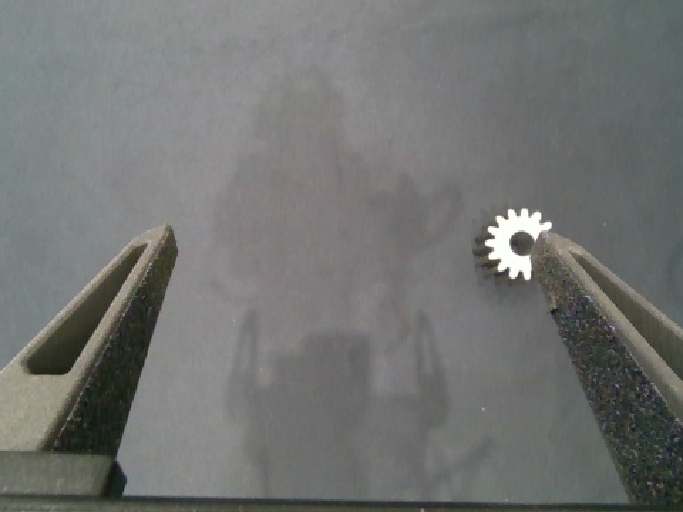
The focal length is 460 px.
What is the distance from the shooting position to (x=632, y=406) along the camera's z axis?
87 millimetres

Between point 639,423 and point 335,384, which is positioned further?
point 335,384

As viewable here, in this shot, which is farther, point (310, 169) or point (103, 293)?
point (310, 169)

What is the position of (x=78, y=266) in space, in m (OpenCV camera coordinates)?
(-0.171, 0.007, 0.291)

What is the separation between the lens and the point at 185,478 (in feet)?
0.907

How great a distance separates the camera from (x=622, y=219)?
1.002 ft

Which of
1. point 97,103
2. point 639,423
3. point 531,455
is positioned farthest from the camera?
point 97,103

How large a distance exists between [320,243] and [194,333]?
0.099 metres

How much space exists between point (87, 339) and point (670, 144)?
36.1cm

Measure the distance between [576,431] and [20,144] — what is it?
0.405 metres

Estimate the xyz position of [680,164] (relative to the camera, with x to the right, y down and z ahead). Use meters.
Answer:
(0.221, -0.060, 0.312)

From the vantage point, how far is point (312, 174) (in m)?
0.304

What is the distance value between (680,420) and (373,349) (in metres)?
0.220

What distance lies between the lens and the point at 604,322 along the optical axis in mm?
95

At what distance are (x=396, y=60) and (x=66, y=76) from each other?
0.229 meters

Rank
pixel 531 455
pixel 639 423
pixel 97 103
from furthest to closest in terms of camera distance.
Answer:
pixel 97 103, pixel 531 455, pixel 639 423

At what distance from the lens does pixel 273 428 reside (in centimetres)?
28.2

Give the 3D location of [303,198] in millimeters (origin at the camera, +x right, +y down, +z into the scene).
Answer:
(-25, -38, 302)

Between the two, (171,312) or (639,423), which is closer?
(639,423)

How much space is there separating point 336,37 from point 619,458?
30.1 cm

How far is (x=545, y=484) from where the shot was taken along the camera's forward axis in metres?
0.281

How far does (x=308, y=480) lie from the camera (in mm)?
278

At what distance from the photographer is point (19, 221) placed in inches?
11.53
